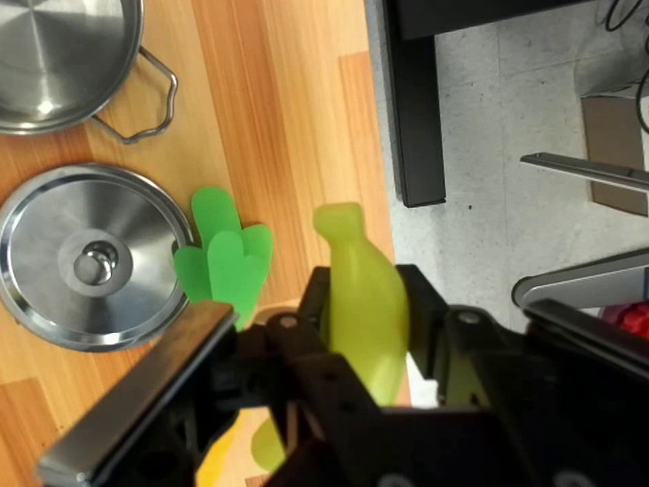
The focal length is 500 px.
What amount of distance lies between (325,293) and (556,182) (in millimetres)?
917

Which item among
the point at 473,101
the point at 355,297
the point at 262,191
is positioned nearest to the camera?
the point at 355,297

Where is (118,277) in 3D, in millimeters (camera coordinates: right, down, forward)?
(-102, 17, 239)

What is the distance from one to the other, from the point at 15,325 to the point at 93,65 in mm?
135

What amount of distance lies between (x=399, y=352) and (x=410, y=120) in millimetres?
731

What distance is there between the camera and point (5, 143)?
0.215 metres

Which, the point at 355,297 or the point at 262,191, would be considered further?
the point at 262,191

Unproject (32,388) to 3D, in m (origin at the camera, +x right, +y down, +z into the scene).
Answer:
(-0.154, 0.077, 0.250)

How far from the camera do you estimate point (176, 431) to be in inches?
3.49

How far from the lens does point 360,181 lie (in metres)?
0.251

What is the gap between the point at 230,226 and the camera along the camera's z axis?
0.773 ft

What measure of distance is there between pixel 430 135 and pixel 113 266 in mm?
690

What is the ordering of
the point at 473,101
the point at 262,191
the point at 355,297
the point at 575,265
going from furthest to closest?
the point at 575,265 → the point at 473,101 → the point at 262,191 → the point at 355,297

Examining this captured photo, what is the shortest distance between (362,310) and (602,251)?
40.31 inches

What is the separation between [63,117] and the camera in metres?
0.205

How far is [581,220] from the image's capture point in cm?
98.9

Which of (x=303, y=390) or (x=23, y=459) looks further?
(x=23, y=459)

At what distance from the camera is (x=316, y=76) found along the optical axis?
0.756ft

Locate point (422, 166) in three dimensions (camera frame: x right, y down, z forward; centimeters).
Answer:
(16.3, -12.9, 85.1)

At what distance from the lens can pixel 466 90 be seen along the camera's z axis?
0.865 metres

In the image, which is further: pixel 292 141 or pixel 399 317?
pixel 292 141

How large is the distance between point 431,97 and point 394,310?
737 millimetres

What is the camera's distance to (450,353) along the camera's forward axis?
0.391 ft
